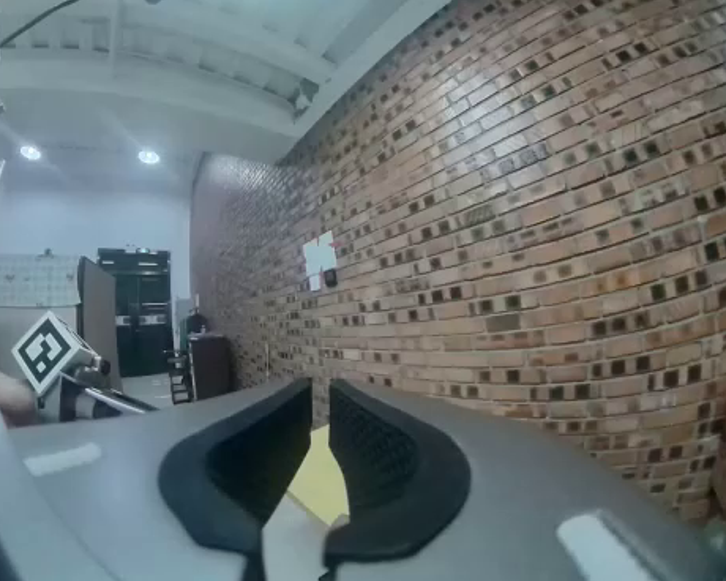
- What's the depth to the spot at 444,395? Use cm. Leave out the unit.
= 92
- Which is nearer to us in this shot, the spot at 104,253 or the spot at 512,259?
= spot at 512,259
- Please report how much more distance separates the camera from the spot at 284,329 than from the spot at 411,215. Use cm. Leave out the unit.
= 76
